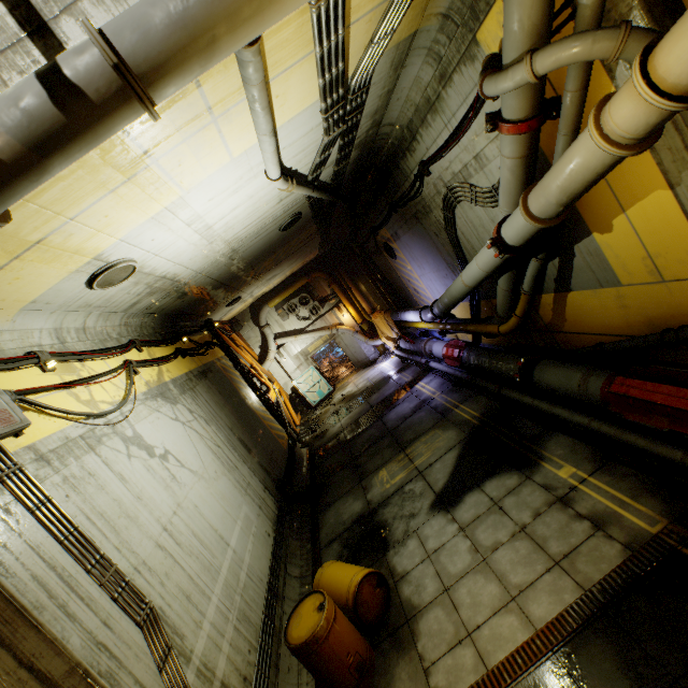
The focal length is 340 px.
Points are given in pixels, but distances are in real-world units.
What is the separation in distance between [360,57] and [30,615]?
299 inches

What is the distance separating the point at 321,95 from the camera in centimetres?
493

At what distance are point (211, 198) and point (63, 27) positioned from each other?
3.04 m

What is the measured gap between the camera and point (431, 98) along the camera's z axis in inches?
261

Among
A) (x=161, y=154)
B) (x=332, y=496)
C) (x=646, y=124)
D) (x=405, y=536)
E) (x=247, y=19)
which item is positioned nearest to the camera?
(x=247, y=19)

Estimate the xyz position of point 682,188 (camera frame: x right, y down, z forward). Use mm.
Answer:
(4000, -1838, 4070)

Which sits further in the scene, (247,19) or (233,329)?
(233,329)

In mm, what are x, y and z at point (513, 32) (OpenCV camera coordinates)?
(1883, -3461, 3826)

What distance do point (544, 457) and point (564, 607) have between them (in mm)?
2638

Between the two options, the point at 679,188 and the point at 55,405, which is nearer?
the point at 679,188

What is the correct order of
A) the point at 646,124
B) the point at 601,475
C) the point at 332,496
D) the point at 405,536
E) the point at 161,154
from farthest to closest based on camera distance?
the point at 332,496 → the point at 405,536 → the point at 601,475 → the point at 161,154 → the point at 646,124

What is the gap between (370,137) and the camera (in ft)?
27.1

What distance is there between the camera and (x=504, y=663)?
4.02m

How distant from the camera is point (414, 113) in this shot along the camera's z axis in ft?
24.2

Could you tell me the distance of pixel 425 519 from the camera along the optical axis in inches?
270

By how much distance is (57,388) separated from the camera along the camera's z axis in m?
5.09

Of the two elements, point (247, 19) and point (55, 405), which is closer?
point (247, 19)

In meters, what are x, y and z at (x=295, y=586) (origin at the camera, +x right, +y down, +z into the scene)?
(-1.04, 5.16, 7.32)

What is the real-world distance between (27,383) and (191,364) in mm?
5776

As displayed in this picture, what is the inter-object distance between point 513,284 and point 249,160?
5.53 metres

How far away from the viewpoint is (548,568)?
4629 mm

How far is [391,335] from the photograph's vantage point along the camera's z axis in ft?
60.5

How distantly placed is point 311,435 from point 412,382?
5.45 meters
